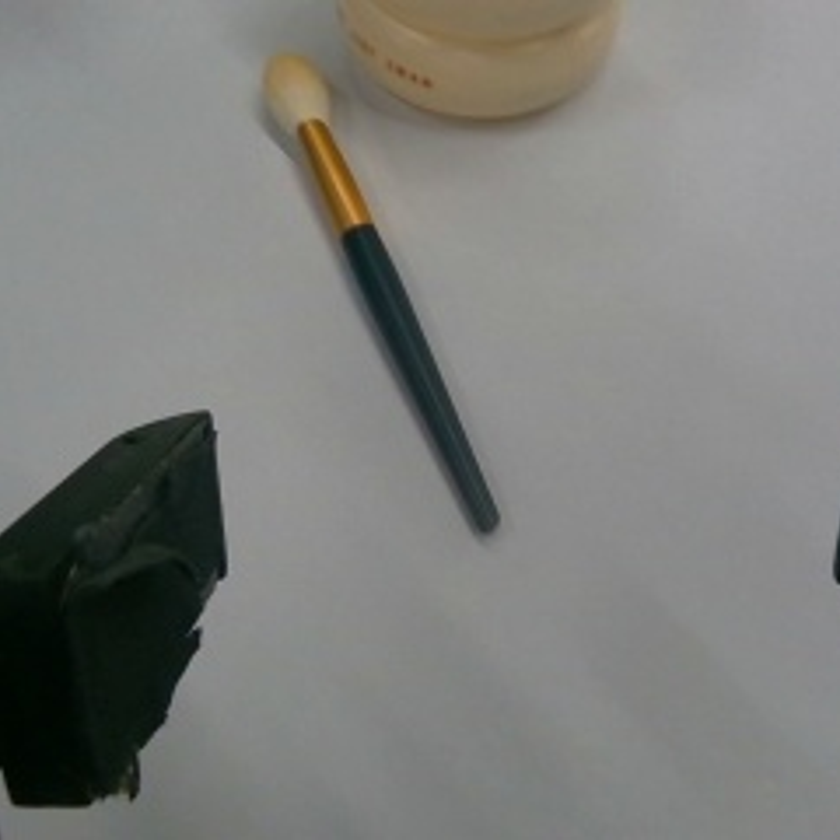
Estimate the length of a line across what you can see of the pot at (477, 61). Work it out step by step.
Real span ≈ 8.5 cm
Edges: (358, 61), (603, 61)
Span in the image = 603 - 358 = 245 px
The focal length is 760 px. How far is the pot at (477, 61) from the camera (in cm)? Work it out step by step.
Depth = focal length * real span / span in the image = 760 * 8.5 / 245 = 26.4 cm
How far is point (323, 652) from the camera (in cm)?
19.2
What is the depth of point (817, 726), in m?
0.19
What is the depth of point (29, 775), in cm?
6.7
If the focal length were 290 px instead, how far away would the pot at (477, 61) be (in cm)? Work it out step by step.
Depth = focal length * real span / span in the image = 290 * 8.5 / 245 = 10.1 cm
